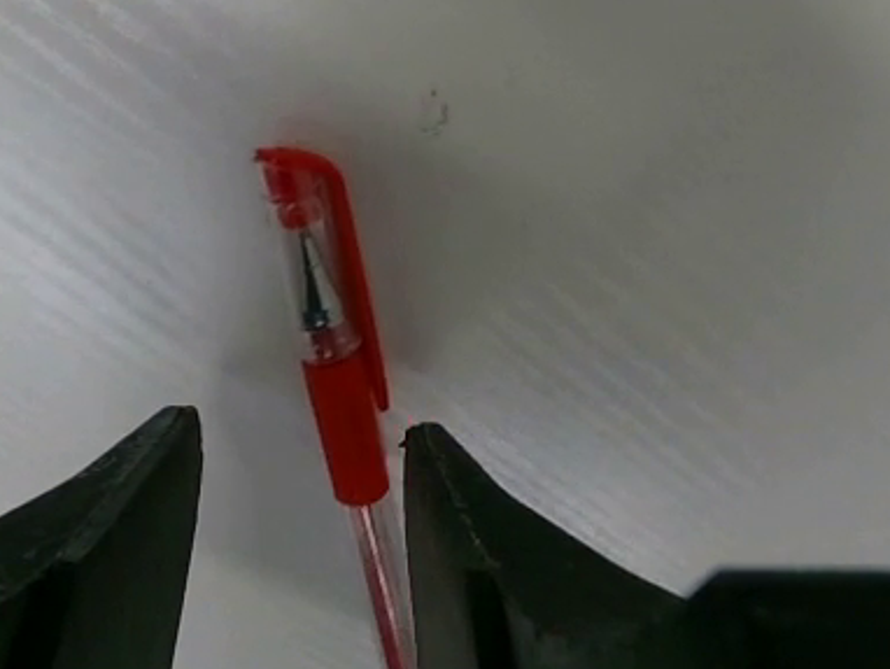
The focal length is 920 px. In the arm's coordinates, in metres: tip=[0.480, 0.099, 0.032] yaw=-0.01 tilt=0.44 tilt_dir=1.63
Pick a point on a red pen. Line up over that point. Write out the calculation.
Red pen: pixel (336, 369)
Going straight down, the gripper lands at: (300, 399)
Gap right in the picture ≈ 0.006 m
Gap up in the picture ≈ 0.006 m
Picture right, in the arm's axes = (cos(yaw), sin(yaw)) = (cos(-0.01), sin(-0.01)) = (1.000, -0.010)
Picture up, in the arm's axes = (-sin(yaw), cos(yaw)) = (0.010, 1.000)
Move = gap right × picture right + gap up × picture up = 0.006 × (1.000, -0.010) + 0.006 × (0.010, 1.000) = (0.006, 0.006) m
New position = tip + move = (0.480, 0.099) + (0.006, 0.006) = (0.486, 0.105) m
Length of the move = √(0.006² + 0.006²) = 0.008 m
Lined up to begin with (within 0.02 m)? 0.008 < 0.02, so yes
